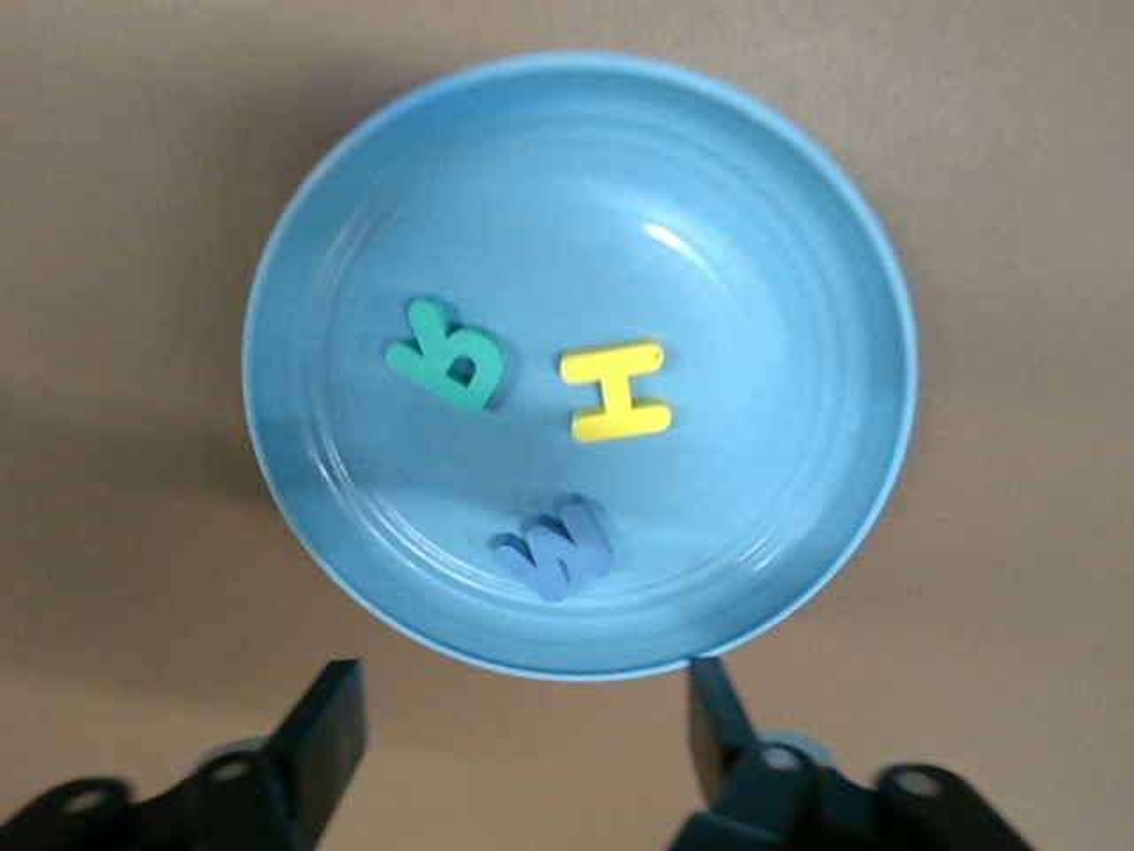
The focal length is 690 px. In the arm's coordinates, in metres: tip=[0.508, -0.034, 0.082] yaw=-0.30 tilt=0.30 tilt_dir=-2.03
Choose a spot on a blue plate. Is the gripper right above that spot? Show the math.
Blue plate: at (576, 199)
Spot straight below the gripper: (547, 509)
Gap right in the picture ≈ 0.010 m
Gap up in the picture ≈ 0.102 m
Picture right, in the arm's axes = (cos(yaw), sin(yaw)) = (cos(-0.30), sin(-0.30)) = (0.955, -0.296)
Picture up, in the arm's axes = (-sin(yaw), cos(yaw)) = (0.296, 0.955)
Move = gap right · picture right + gap up · picture up = 0.010 · (0.955, -0.296) + 0.102 · (0.296, 0.955) = (0.040, 0.094) m
Target = tip + move = (0.508, -0.034) + (0.040, 0.094) = (0.548, 0.060) m
Length of the move = √(0.040² + 0.094²) = 0.102 m
Lined up (within 0.02 m)? 0.102 ≥ 0.02, so no
